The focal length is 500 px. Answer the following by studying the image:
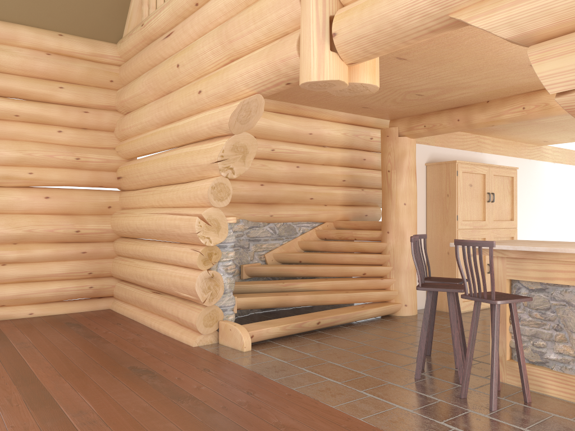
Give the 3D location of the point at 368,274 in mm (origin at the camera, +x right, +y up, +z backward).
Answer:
(1249, -918, -7717)

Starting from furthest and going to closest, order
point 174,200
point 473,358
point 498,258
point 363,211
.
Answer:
point 363,211, point 174,200, point 473,358, point 498,258

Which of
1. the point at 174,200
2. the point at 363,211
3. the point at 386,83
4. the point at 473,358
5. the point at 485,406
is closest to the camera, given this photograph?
the point at 485,406

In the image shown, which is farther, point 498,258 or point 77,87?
point 77,87

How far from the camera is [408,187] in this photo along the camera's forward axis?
25.3 ft

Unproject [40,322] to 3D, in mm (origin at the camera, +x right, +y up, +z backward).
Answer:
(-3518, -1533, -7099)

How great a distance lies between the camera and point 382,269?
7.69 m

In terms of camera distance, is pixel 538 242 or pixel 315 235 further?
pixel 315 235

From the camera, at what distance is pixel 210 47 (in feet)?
18.3

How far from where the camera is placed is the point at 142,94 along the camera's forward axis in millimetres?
7290

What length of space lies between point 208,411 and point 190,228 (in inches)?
96.8

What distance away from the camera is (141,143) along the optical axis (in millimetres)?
7384

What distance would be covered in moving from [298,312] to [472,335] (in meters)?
4.07

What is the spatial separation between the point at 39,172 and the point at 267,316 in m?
4.12

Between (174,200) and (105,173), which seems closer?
(174,200)

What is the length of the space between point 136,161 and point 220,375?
4133 millimetres

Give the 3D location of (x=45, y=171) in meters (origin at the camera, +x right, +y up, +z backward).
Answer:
(-3.73, 0.68, -7.66)

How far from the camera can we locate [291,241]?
820 cm

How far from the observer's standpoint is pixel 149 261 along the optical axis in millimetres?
7273

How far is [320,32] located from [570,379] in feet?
11.4

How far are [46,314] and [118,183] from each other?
2331 millimetres

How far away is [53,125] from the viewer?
7732 mm

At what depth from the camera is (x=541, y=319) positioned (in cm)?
432
